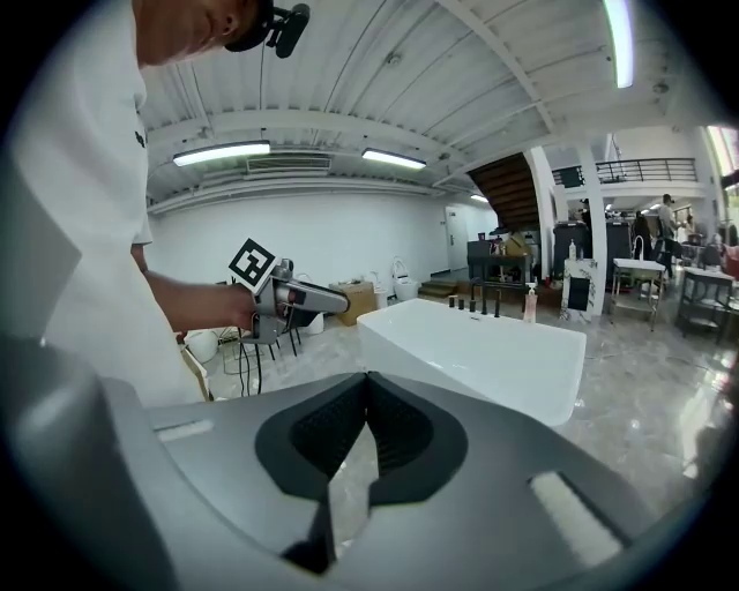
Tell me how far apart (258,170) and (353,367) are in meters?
3.012

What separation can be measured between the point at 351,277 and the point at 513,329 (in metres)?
3.048

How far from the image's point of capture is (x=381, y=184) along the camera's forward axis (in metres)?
3.193

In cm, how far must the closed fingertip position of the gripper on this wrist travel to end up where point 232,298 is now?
23.1

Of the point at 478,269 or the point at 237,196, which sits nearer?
the point at 237,196

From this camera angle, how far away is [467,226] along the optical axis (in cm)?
516.3

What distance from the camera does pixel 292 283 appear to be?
0.241m

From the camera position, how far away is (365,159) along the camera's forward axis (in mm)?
2812

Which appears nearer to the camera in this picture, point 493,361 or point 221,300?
point 221,300

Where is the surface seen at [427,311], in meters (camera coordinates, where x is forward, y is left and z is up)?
(1.452, -0.503, -0.192)

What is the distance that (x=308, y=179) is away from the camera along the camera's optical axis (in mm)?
2609

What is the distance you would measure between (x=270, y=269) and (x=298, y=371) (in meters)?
1.905

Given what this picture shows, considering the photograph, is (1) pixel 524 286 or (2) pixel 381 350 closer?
(2) pixel 381 350

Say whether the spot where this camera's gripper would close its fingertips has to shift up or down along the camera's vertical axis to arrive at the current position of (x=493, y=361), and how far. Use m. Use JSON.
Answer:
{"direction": "down", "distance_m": 0.279}

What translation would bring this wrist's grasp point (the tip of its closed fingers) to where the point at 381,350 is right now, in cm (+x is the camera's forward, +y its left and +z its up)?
(106.1, -9.2, -37.4)

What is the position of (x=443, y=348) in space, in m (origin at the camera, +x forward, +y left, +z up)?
(0.863, -0.398, -0.317)

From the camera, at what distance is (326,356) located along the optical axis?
2018 millimetres

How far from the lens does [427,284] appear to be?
4.316 m

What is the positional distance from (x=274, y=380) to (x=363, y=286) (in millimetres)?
1877

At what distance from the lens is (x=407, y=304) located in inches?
67.72

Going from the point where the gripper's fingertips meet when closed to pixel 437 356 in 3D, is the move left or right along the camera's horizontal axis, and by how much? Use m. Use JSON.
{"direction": "right", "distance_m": 0.345}

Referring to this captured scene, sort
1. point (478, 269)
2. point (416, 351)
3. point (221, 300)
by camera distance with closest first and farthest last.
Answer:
point (221, 300) → point (416, 351) → point (478, 269)

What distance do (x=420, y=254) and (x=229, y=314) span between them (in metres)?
4.549

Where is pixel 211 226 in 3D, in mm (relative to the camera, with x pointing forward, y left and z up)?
(2398, 2823, 1113)

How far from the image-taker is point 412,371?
0.884 metres

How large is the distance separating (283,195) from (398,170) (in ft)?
7.989

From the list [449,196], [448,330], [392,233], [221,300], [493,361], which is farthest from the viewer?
[449,196]
